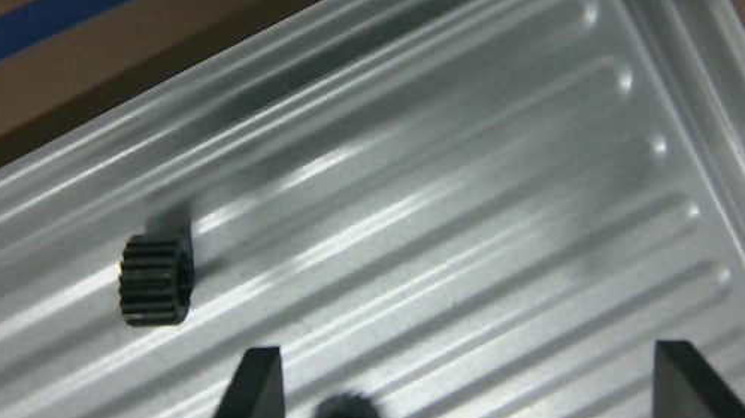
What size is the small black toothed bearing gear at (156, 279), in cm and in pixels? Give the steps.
Actual size: about 2.0 cm
Opposite edges: (156, 235), (156, 324)
Size in the image = 324 - 235 = 89 px
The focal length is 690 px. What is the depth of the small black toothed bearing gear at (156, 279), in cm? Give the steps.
Depth = focal length * actual size / size in the image = 690 * 2.0 / 89 = 15.5 cm
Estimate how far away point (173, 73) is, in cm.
17.7
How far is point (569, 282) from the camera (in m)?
0.183
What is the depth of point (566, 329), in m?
0.183
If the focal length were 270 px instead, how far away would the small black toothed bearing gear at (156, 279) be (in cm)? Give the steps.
Depth = focal length * actual size / size in the image = 270 * 2.0 / 89 = 6.1 cm
